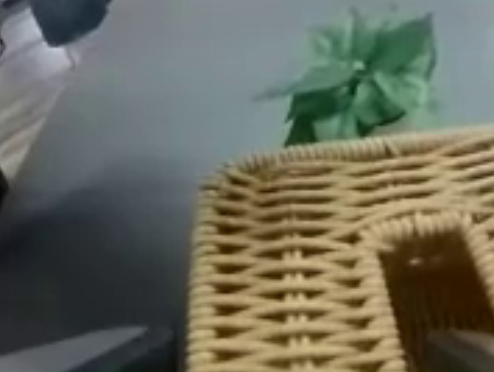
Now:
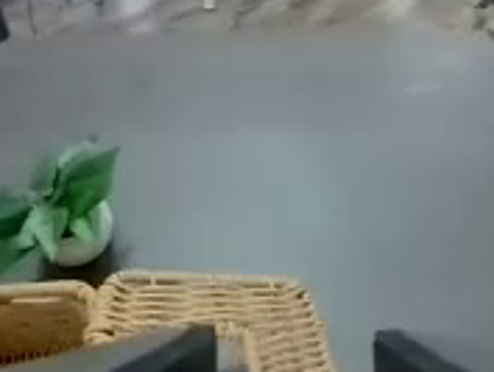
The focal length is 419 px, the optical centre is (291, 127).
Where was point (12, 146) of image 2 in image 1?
[221, 52]
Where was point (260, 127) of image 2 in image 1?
out of view
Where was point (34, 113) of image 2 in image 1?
[235, 19]
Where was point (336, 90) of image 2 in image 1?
out of view
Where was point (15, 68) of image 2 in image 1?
out of view
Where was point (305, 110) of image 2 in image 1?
out of view
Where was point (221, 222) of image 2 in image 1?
out of view
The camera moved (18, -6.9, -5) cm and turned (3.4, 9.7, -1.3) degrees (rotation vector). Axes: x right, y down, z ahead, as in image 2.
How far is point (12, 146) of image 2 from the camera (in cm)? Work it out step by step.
In image 1: (221, 52)
Lens distortion: too large to triangulate
Estimated depth ≈ 40.7 cm
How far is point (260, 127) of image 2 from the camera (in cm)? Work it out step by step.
In image 1: out of view, so can't triangulate
Estimated depth ≈ 45.3 cm
